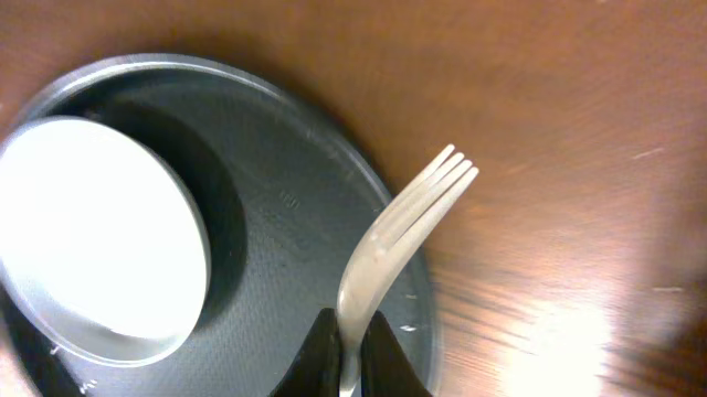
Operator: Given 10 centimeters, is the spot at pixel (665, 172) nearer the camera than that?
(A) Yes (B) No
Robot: (B) No
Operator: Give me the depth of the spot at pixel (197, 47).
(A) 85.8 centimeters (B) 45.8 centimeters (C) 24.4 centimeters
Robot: (C) 24.4 centimeters
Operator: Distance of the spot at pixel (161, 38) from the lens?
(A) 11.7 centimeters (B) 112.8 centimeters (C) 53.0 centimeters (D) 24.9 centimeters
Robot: (D) 24.9 centimeters
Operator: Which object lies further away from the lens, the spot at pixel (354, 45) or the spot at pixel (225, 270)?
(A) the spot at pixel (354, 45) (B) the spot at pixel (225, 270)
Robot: (B) the spot at pixel (225, 270)
